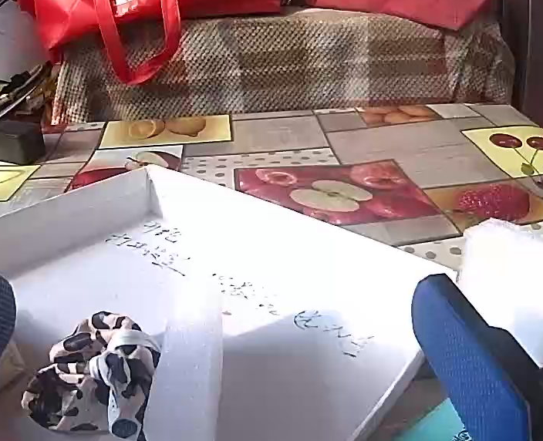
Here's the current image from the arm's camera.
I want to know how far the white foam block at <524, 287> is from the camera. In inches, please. about 6.6 in
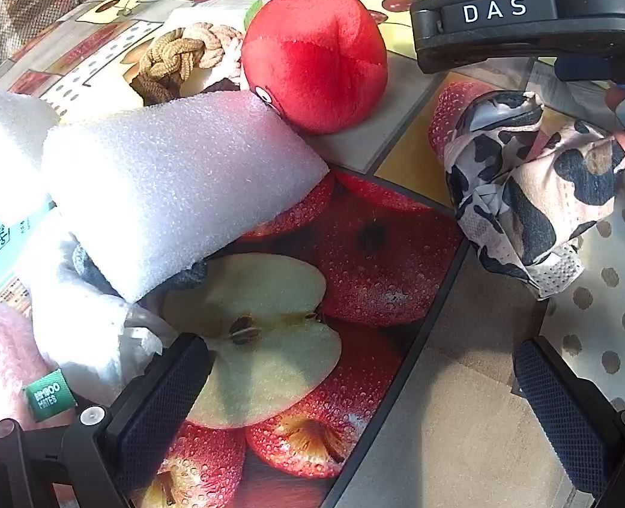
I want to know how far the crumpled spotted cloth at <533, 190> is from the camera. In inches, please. about 3.6 in
